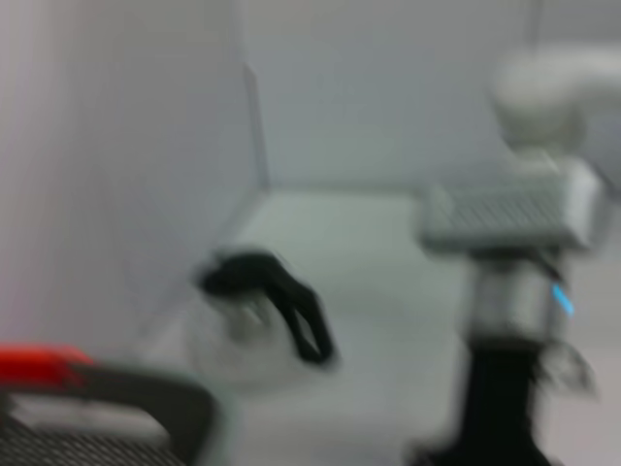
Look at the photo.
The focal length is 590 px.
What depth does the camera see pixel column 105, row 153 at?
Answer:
58.6 cm
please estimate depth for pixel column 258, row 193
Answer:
96.0 cm
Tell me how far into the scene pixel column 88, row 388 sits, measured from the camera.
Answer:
37.0 cm
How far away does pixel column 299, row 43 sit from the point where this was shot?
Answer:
84.0 cm
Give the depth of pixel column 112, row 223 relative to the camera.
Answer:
60.5 cm
